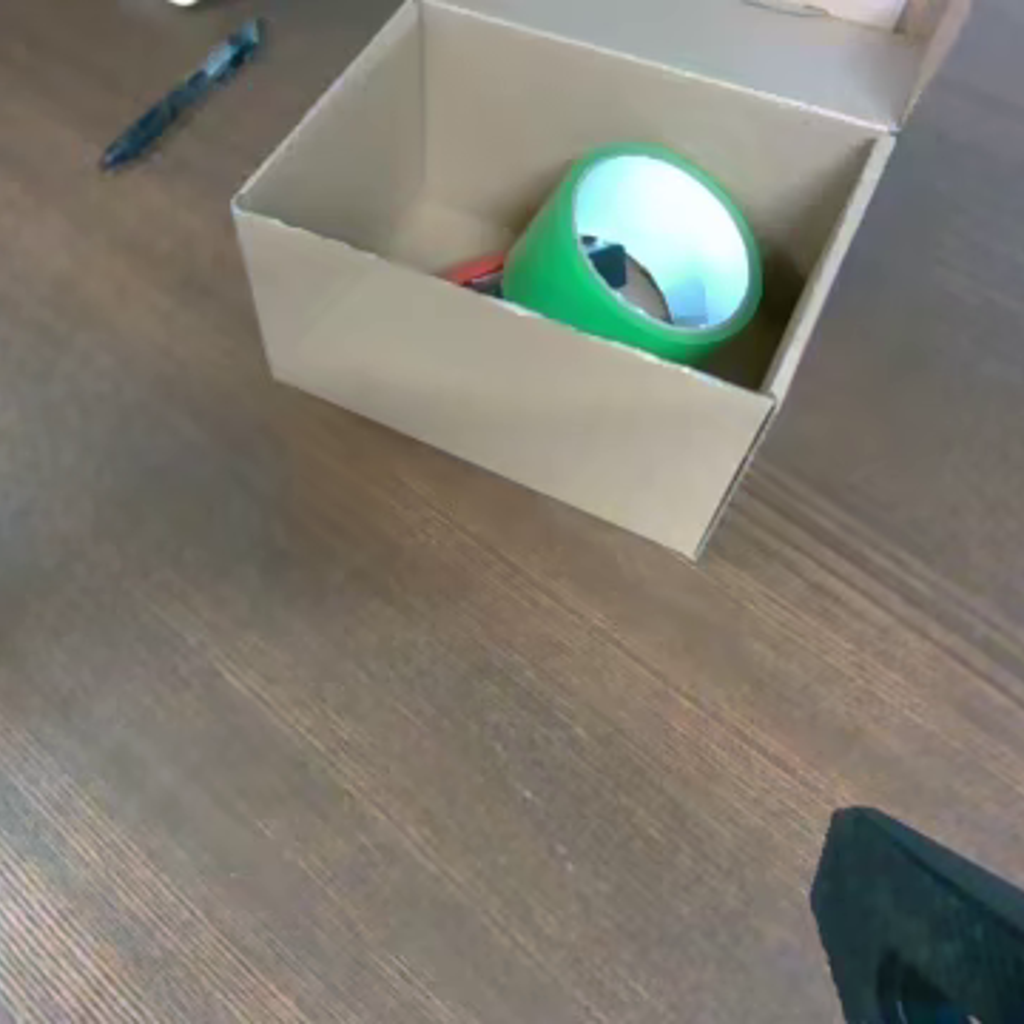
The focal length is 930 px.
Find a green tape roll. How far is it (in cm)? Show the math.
Pixel: (638, 200)
Endpoints: (545, 208), (757, 292)
Span in the image = sqrt((757 - 545)^2 + (292 - 208)^2) = 228 px
Actual span: about 8.7 cm
Distance from the camera = focal length * actual span / span in the image = 930 * 8.7 / 228 = 35.5 cm
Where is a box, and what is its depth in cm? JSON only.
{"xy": [493, 83], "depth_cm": 39.9}
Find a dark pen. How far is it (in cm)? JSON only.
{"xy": [234, 52], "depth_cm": 51.6}
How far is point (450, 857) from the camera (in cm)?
30.2
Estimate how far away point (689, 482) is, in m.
0.311
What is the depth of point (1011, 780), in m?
0.306
